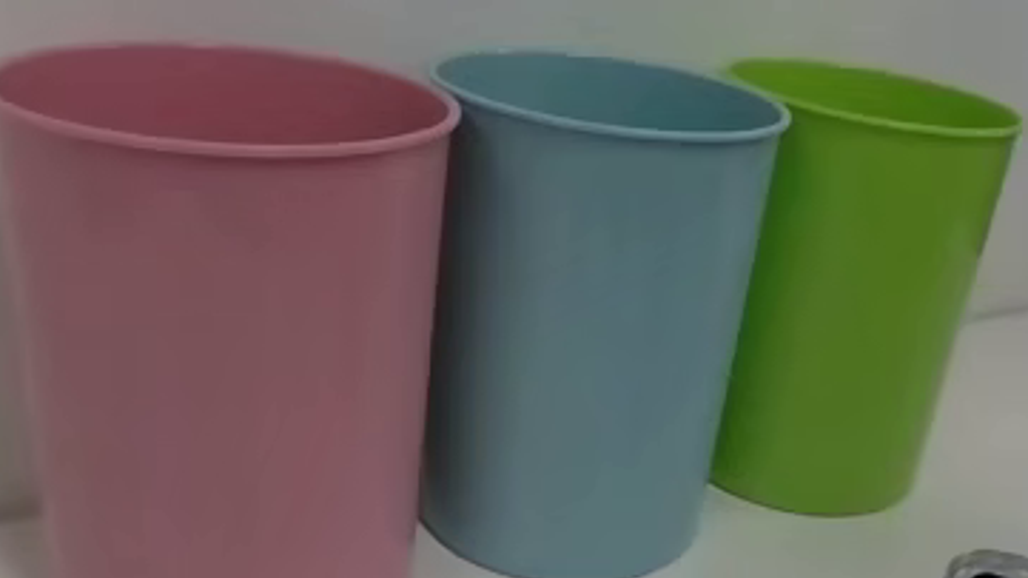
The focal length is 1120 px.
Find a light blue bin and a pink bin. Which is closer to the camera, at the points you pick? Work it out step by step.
Light blue bin: at (593, 271), depth ≈ 46.6 cm
Pink bin: at (229, 314), depth ≈ 37.1 cm
Comparison: 37.1 < 46.6
Closer: pink bin
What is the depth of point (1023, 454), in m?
0.728
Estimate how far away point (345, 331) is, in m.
0.396
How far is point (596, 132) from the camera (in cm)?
44.0
